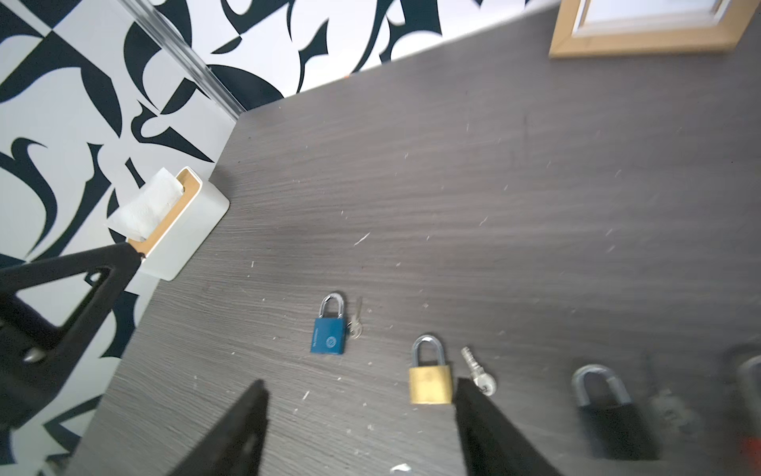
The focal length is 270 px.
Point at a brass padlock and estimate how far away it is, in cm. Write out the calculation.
Pixel: (430, 382)
Endpoints: (409, 369), (451, 369)
Span in pixels = 451 - 409 = 42 px
Physical span: about 3.6 cm
Depth = focal length * physical span / span in pixels = 270 * 3.6 / 42 = 23.1 cm
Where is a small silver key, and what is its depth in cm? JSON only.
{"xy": [357, 322], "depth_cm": 29.1}
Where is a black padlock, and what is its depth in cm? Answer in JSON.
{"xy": [613, 419], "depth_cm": 17.1}
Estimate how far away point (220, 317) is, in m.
0.393
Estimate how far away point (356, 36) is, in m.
0.502
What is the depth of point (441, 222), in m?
0.298
